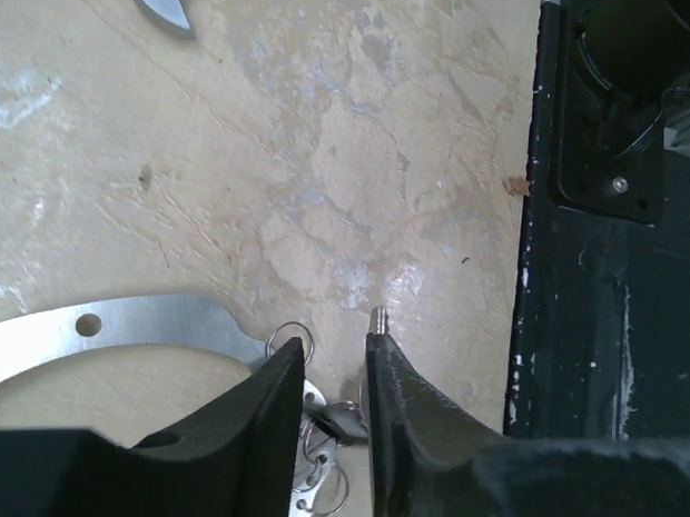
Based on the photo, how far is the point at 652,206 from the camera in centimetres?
26.6

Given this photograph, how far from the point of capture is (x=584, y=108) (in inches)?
10.48

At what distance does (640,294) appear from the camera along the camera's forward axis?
25.7cm

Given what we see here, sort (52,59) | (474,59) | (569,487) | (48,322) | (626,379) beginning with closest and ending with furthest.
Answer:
(569,487)
(48,322)
(52,59)
(626,379)
(474,59)

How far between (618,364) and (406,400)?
206mm

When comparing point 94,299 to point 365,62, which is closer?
point 94,299

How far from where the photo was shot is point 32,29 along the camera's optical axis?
218 mm

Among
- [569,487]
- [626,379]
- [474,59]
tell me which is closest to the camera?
[569,487]

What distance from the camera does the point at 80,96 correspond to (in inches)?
8.54

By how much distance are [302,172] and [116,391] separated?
4.93 inches

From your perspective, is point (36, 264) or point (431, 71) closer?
point (36, 264)

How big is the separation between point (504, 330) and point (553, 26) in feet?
0.62

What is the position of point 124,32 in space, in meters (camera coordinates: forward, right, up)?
(0.227, -0.103, 0.105)

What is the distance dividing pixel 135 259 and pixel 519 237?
19.0 cm

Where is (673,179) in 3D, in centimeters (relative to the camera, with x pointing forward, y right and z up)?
(27.7, 19.8, 4.8)

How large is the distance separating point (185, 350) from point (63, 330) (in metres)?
0.05

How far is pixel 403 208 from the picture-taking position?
0.794 ft

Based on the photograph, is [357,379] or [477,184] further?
[477,184]

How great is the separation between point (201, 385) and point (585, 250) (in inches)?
8.21

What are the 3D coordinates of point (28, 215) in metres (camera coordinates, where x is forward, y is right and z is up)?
(0.203, -0.131, 0.018)

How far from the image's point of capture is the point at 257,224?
223 millimetres

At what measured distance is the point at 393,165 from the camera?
245 millimetres

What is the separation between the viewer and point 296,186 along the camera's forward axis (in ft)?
0.76
